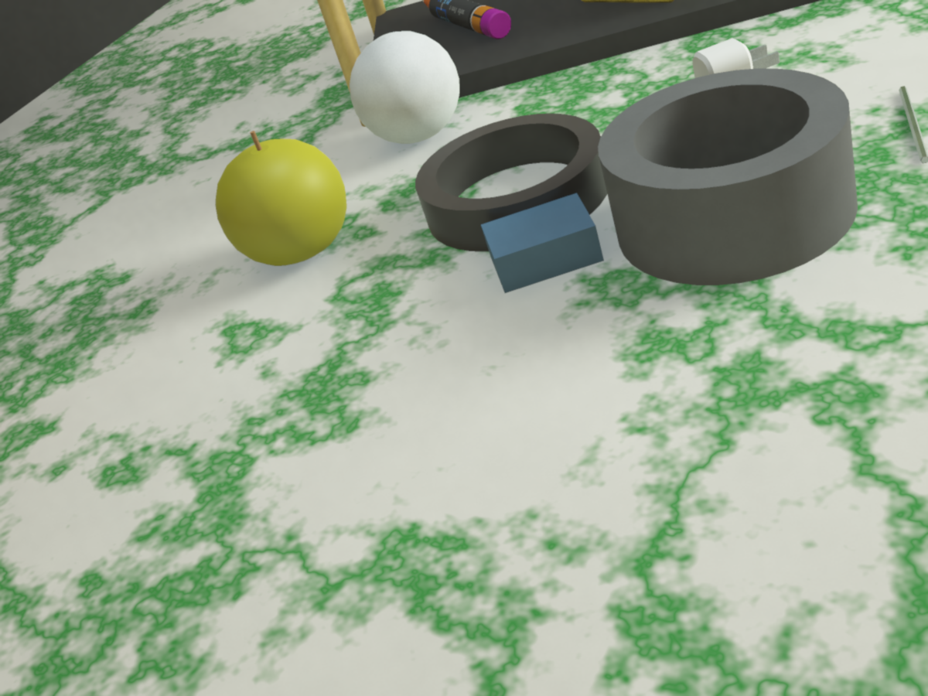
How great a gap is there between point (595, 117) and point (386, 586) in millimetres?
348

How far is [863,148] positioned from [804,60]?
11.2 centimetres

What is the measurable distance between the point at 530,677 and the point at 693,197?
0.695 feet

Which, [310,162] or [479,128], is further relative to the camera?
[479,128]

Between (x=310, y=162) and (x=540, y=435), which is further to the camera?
(x=310, y=162)

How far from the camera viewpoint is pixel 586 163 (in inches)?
21.84

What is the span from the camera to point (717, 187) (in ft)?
1.498

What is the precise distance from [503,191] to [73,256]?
275 mm

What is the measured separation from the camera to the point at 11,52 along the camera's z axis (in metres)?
0.956

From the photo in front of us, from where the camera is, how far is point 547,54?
710 mm

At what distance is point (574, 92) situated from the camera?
68.4 cm

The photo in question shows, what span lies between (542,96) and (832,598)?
425 millimetres

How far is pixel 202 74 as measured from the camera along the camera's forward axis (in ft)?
2.975

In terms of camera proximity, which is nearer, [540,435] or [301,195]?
[540,435]

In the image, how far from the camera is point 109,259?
674 millimetres

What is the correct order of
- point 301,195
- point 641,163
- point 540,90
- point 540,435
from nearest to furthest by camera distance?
1. point 540,435
2. point 641,163
3. point 301,195
4. point 540,90

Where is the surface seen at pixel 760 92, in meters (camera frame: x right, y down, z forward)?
(0.136, -0.117, 0.521)

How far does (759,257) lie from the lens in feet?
1.556

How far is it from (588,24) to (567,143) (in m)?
0.163

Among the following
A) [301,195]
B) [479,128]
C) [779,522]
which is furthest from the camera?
[479,128]

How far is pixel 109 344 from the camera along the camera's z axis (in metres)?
0.590

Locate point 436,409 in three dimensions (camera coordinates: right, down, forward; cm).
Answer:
(-1.1, 2.5, 46.9)

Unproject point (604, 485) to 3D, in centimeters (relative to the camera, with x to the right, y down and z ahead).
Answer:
(5.0, 4.9, 40.6)
